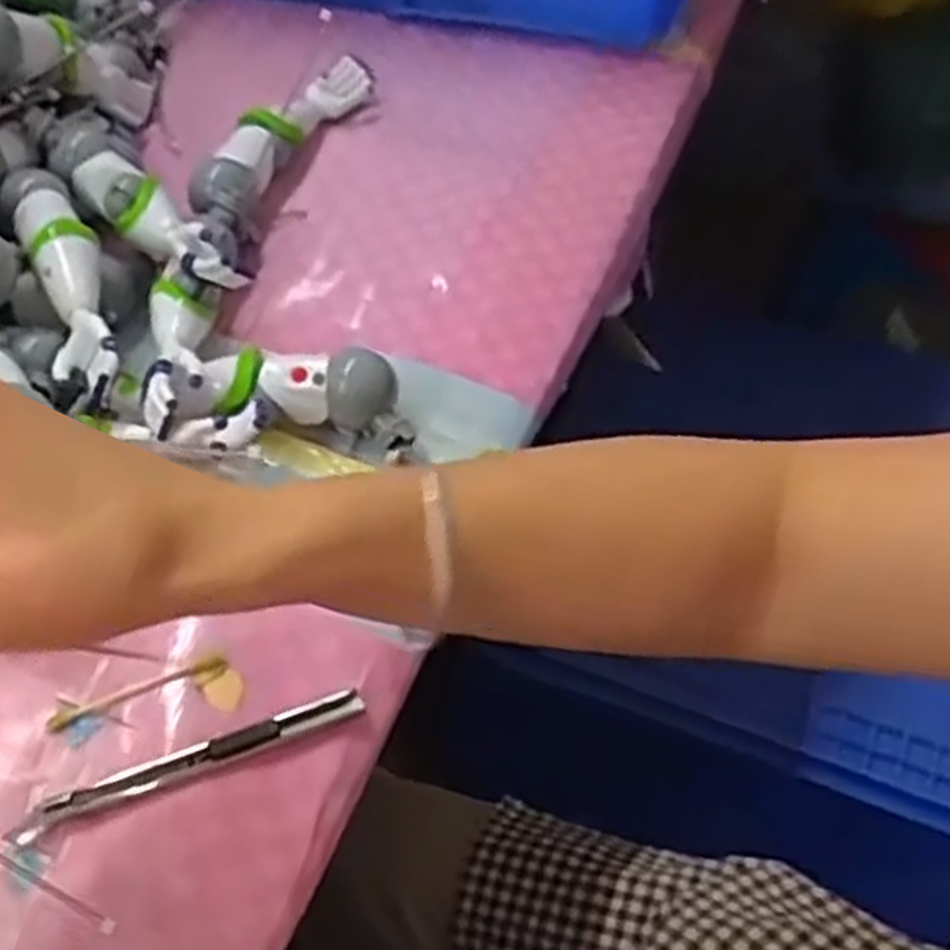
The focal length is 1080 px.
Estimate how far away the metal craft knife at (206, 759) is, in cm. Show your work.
Edge pixels: (5, 835), (360, 695)
Real span across the view ≈ 14.4 cm
Span in the image = √((360 - 5)² + (835 - 695)²) = 382 px
Distance from the camera = focal length × real span / span in the image = 1080 × 14.4 / 382 = 40.7 cm
